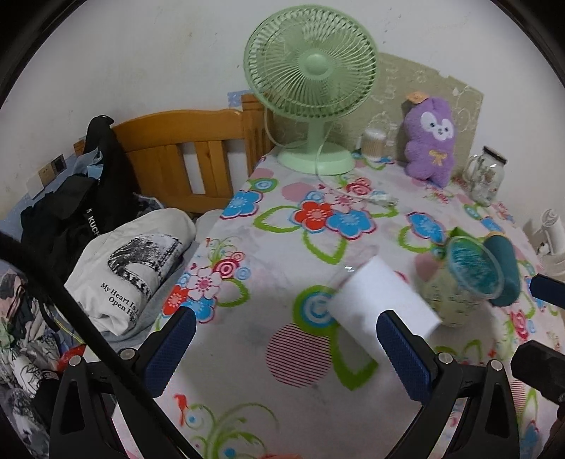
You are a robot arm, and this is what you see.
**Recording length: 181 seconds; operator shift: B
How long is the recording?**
181 seconds

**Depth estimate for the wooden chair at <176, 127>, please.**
0.509 meters

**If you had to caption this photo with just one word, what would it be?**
Tabletop

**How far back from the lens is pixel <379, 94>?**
0.393 meters

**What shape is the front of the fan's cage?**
The front of the fan's cage is round.

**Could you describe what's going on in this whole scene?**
A table with a bright floral cover stands in a room with pale walls, holding a fan, a purple plush toy, a white box-like object and several containers. Beside it is a wooden bench with clothes and bags piled on it. Dark gripper parts reach into the picture from the edges.

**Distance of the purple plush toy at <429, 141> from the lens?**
0.361 meters

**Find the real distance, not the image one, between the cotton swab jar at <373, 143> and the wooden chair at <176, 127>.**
0.542 meters

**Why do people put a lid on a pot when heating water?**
A lid traps heat and steam, so the water boils sooner.

